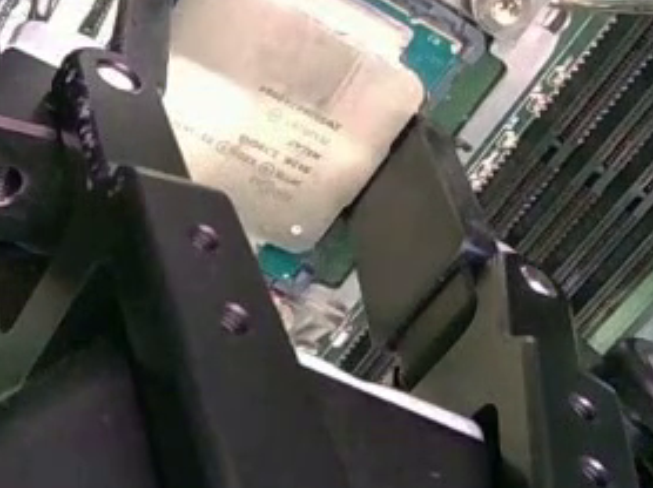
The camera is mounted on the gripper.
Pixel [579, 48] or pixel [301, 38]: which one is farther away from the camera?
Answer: Of the pair pixel [579, 48] and pixel [301, 38], the one farther out is pixel [579, 48].
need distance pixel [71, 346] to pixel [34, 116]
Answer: Pixel [71, 346] and pixel [34, 116] are 1.1 in apart.
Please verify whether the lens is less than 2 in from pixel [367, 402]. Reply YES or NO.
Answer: NO
